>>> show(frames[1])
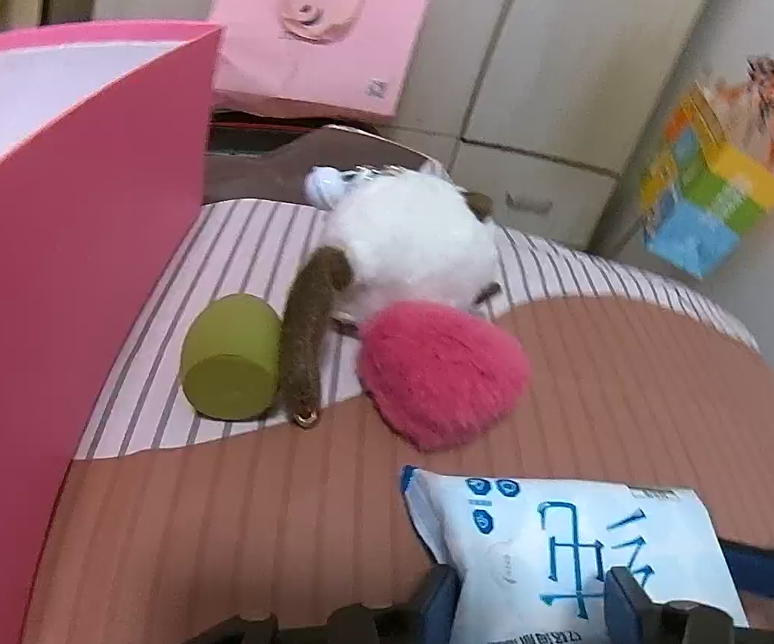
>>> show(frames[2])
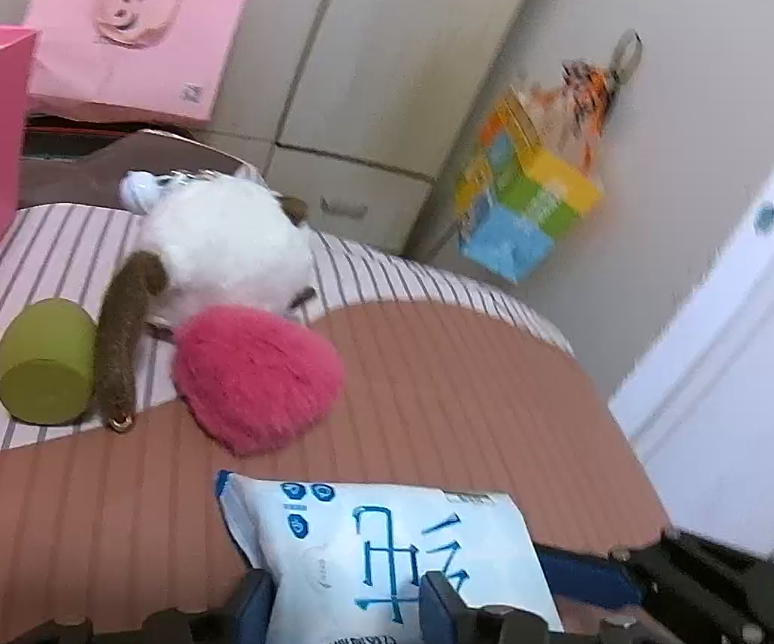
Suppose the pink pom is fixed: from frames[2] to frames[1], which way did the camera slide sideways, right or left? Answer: left
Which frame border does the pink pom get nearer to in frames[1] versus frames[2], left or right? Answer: right
